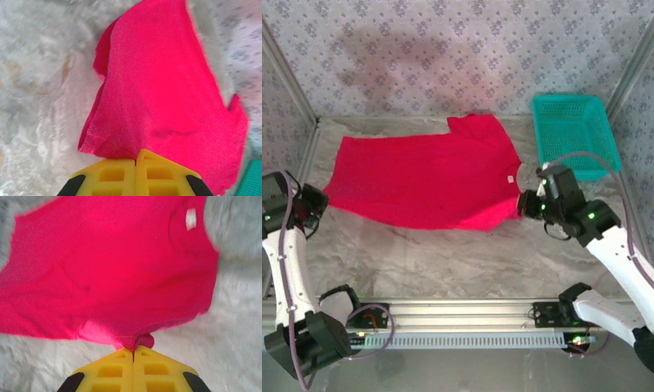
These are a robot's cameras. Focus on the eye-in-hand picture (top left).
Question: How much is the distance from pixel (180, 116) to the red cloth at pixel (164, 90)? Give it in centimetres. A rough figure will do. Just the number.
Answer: 9

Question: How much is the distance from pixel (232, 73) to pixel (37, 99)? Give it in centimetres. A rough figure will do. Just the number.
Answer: 61

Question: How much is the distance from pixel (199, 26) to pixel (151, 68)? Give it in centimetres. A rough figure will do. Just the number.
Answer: 22

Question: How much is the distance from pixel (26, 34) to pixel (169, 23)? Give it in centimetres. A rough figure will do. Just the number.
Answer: 28

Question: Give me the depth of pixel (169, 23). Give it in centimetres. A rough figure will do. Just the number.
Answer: 36

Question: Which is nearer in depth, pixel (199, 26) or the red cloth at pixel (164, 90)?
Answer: red cloth at pixel (164, 90)

